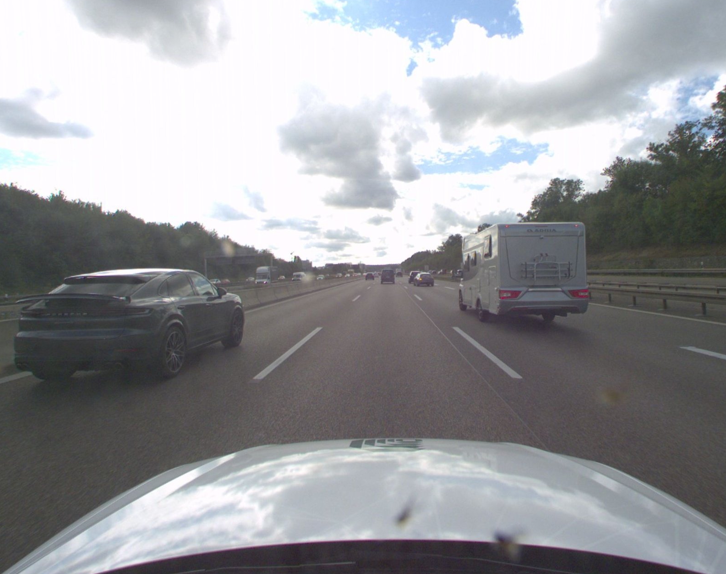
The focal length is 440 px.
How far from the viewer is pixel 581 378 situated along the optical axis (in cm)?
619

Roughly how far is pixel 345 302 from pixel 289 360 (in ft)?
49.4

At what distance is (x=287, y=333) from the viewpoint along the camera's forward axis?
1155cm

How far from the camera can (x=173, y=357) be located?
279 inches

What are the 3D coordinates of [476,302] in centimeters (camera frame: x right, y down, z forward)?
(362, 48, 1400)

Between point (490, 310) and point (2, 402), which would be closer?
point (2, 402)

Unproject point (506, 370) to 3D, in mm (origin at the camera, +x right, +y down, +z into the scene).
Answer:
(2210, 1248, 6769)

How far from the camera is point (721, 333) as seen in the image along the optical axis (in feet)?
32.3

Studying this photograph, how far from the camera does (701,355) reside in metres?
7.47

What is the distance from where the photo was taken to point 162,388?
20.4 ft

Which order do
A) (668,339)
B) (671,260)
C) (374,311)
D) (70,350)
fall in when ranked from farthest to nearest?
1. (671,260)
2. (374,311)
3. (668,339)
4. (70,350)

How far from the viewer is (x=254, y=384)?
627cm

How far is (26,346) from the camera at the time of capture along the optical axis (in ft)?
14.3

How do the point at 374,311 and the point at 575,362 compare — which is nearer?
the point at 575,362

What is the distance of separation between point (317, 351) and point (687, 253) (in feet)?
149

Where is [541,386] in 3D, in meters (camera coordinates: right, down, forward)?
(2.35, 1.28, 5.78)

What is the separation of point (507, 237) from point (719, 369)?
4.76m

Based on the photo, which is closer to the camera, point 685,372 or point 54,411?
point 54,411

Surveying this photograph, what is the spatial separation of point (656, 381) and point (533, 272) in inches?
180

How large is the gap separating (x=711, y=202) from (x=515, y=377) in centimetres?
4608

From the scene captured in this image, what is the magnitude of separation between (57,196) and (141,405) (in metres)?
89.8

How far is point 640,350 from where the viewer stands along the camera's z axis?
8.07 m

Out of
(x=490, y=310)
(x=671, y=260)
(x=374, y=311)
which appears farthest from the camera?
(x=671, y=260)
